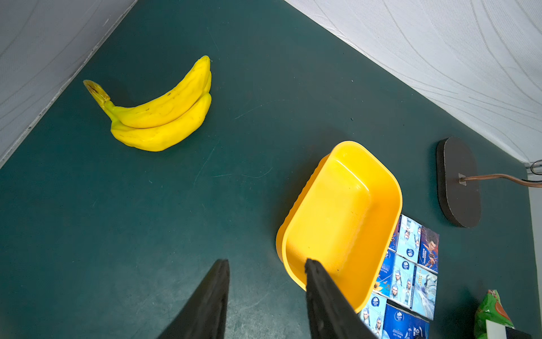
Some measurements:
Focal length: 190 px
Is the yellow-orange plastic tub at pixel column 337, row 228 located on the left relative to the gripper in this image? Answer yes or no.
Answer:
No
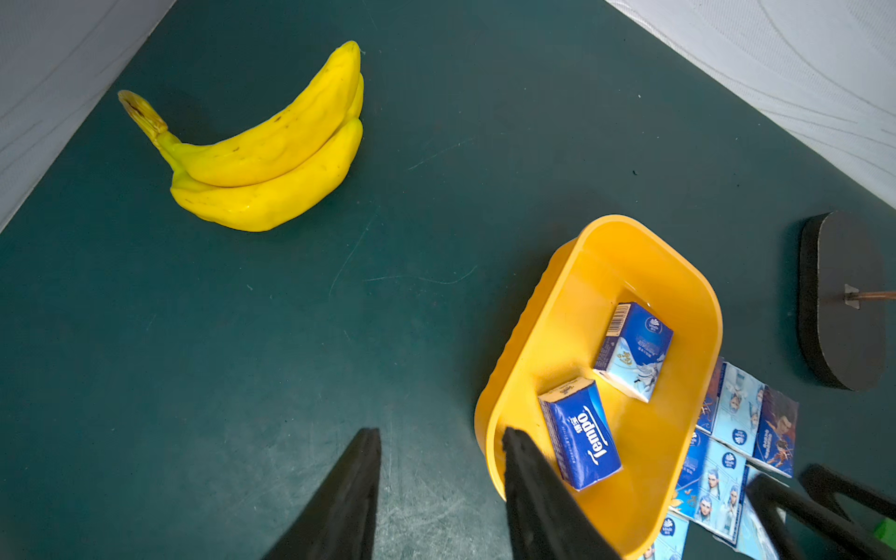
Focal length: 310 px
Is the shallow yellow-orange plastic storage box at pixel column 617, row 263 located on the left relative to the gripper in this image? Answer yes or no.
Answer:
No
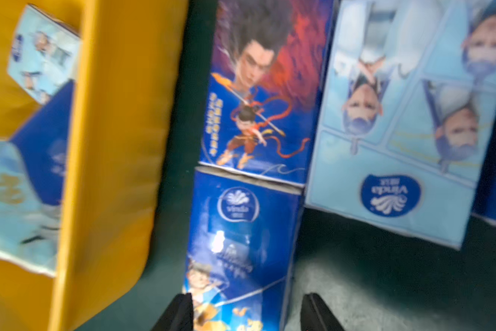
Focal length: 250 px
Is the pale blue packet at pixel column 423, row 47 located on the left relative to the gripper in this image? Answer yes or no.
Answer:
No
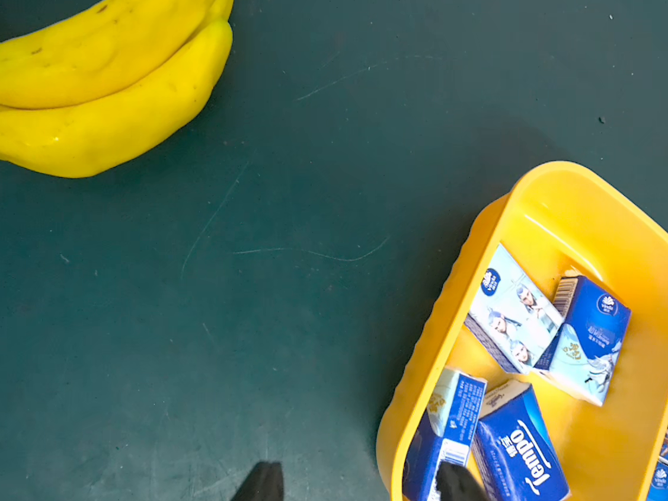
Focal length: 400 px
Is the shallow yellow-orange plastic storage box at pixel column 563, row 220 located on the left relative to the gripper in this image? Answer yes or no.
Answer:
No
